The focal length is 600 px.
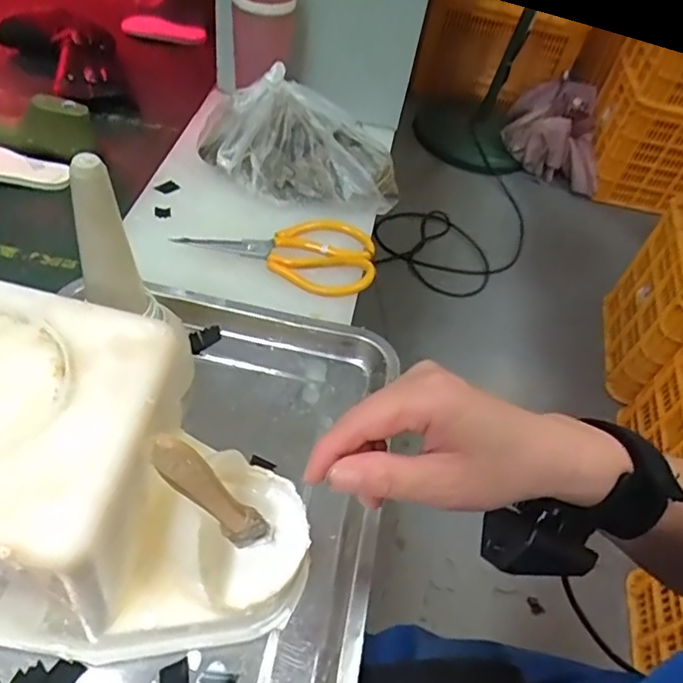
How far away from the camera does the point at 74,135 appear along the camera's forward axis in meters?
0.682

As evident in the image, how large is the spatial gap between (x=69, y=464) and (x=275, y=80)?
0.464m

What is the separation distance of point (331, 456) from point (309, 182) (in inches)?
16.54

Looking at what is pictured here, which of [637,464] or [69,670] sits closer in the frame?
[637,464]

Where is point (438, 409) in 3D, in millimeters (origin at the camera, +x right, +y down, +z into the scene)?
(42, 30, 259)

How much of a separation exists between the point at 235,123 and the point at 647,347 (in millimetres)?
1374

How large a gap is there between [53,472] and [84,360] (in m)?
0.056

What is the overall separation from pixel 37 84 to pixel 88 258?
0.544m

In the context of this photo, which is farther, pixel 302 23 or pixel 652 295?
pixel 652 295

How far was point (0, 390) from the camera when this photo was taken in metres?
0.261

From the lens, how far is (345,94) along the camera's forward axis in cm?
103.7

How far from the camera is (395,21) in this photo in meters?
0.777

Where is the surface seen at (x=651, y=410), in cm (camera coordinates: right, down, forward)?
(76.5, 16.9, 146.8)

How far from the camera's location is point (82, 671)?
1.124ft

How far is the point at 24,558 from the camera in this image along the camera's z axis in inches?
8.99

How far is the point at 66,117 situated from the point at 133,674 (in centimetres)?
58.1

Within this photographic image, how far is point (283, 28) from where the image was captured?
2.053 feet

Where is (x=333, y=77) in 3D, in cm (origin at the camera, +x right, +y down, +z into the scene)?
(-1.5, -48.5, 109.2)

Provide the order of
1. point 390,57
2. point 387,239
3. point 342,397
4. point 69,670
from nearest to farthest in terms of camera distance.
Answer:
point 69,670, point 342,397, point 390,57, point 387,239

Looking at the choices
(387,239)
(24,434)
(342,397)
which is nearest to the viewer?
(24,434)

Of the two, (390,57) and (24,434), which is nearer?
(24,434)

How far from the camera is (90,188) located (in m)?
0.342

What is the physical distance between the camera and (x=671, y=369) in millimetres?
1459
